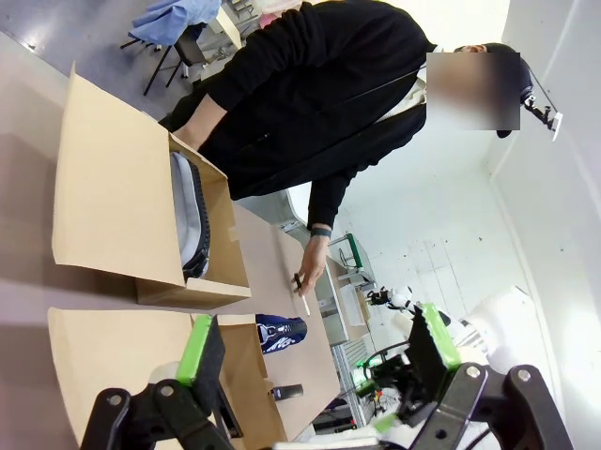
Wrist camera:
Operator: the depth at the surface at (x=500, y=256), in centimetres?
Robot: The depth is 321.7 cm.
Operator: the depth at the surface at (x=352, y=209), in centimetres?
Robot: The depth is 400.8 cm.
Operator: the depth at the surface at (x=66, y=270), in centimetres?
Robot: The depth is 32.5 cm.
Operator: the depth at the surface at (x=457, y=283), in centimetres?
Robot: The depth is 328.6 cm.
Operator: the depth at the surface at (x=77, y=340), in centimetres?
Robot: The depth is 21.8 cm.
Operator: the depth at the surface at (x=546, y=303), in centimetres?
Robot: The depth is 277.0 cm.
